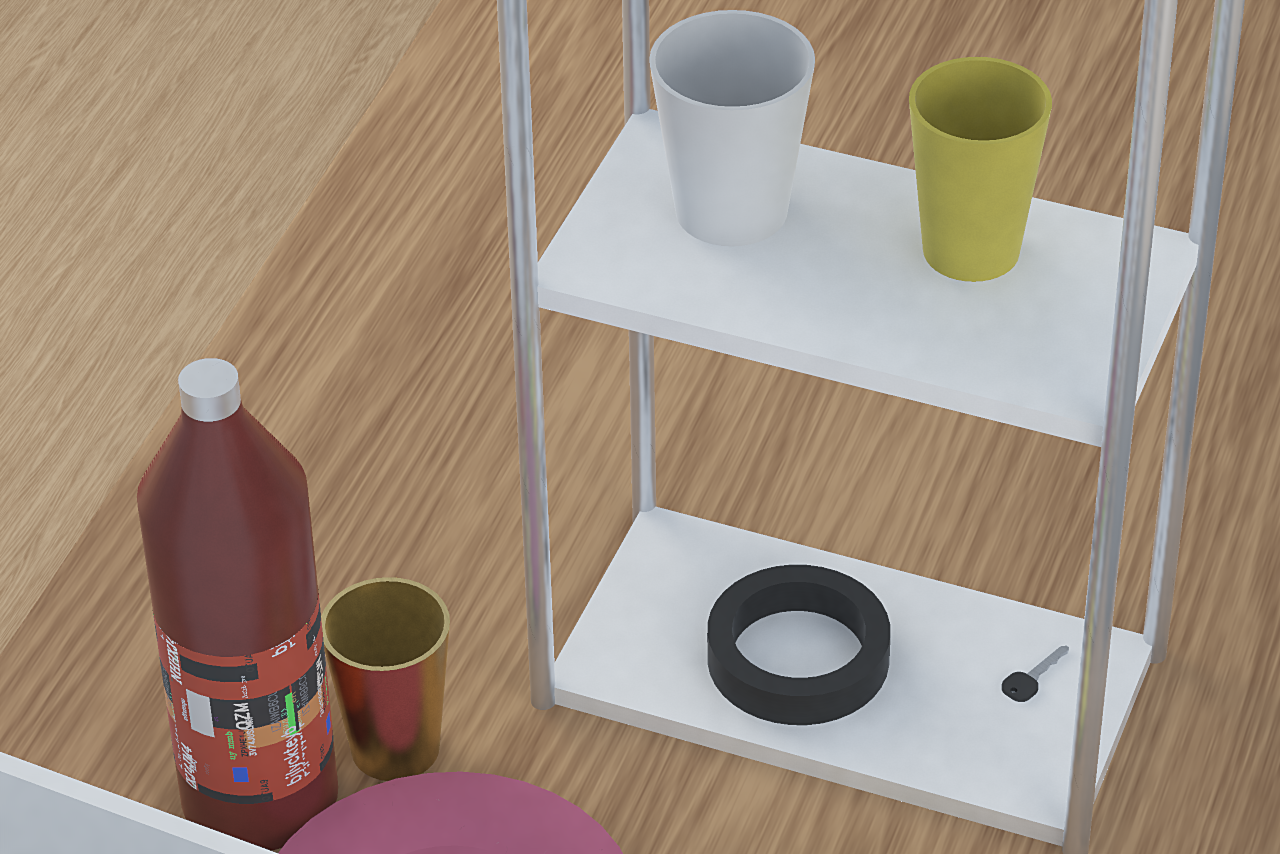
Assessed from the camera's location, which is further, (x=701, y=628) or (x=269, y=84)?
(x=269, y=84)

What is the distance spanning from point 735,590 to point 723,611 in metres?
0.018

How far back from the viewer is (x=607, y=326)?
235.5 cm

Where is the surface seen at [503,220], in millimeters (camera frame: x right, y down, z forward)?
(-90, -136, 2434)

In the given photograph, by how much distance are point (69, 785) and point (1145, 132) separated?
598 millimetres

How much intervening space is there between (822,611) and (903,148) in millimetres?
456

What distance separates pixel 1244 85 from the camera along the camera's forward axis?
8.302ft

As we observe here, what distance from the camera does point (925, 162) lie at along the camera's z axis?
185.6 cm

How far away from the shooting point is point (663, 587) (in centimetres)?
216.3

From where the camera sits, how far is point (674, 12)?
2.601m

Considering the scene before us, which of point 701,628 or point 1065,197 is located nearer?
point 701,628

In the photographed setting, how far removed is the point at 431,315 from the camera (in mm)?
2365

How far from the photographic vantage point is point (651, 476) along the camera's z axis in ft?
7.193

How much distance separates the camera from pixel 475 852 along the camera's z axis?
2.028m

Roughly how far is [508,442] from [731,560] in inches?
7.10

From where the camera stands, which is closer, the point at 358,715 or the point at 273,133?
the point at 358,715

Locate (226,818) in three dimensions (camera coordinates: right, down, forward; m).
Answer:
(-0.226, 0.214, 2.020)
